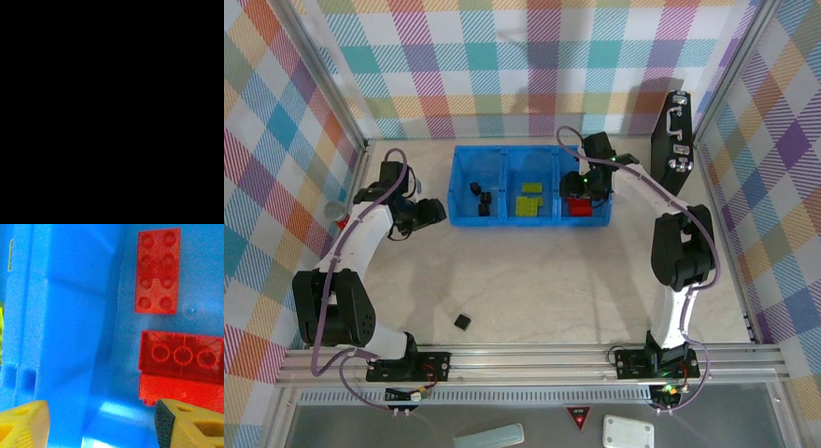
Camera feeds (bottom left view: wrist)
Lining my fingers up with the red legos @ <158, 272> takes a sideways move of 1.7 inches to the right.
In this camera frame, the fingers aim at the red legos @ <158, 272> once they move up.
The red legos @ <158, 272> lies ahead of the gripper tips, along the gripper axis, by 3.9 inches.
